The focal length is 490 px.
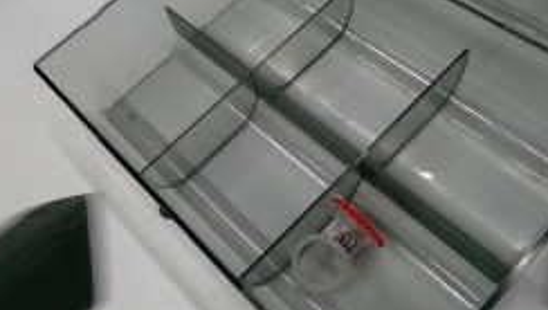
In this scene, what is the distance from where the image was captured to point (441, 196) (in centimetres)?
18.3

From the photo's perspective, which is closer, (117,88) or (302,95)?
(302,95)

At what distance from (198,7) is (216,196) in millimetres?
97

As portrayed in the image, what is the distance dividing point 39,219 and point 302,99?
0.151 metres

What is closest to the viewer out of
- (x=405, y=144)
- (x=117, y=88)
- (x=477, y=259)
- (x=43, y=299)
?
(x=43, y=299)

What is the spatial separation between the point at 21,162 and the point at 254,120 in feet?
0.380

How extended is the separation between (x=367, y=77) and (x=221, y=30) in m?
0.079

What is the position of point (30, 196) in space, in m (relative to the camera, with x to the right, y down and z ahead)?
(-0.112, 0.019, 0.223)

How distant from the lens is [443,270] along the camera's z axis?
170mm

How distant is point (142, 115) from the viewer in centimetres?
23.0

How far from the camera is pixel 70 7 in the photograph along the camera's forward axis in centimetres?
27.7

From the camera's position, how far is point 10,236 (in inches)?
2.85

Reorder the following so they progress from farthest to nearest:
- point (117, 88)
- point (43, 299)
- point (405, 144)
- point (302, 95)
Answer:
point (117, 88), point (302, 95), point (405, 144), point (43, 299)

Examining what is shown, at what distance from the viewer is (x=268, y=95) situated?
8.40 inches

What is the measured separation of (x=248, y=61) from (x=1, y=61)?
143mm

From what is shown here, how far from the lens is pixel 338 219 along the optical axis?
184 millimetres

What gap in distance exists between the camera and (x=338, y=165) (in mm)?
198

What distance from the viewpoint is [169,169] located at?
197mm

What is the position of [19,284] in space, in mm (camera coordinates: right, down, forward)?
(-34, 17, 64)

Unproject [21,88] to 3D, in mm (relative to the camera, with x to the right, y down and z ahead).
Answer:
(-132, -35, 257)

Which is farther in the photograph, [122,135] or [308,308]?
[122,135]

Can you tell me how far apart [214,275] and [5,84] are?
0.164 m

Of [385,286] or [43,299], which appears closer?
[43,299]
